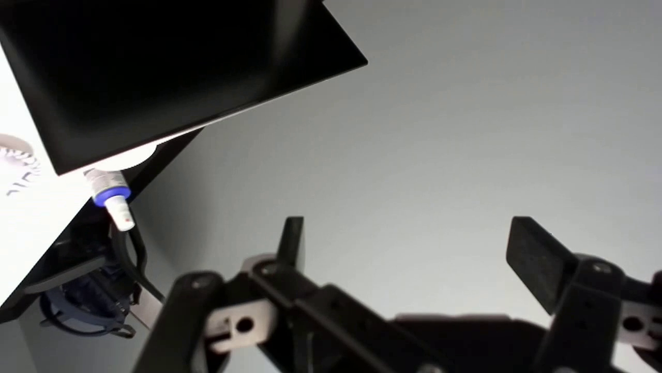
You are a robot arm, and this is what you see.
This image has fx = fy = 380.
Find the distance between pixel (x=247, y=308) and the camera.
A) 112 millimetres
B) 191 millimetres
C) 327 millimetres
A) 112 millimetres
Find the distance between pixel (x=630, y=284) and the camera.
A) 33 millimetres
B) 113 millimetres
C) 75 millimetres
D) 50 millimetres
B) 113 millimetres
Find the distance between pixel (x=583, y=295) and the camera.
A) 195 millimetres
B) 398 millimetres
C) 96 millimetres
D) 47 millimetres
C) 96 millimetres
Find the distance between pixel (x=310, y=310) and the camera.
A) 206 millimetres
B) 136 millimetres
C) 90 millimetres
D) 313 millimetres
C) 90 millimetres
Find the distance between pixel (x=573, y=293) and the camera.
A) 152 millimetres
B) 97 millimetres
B) 97 millimetres
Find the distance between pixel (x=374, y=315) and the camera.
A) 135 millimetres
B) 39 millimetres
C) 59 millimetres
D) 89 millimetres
D) 89 millimetres
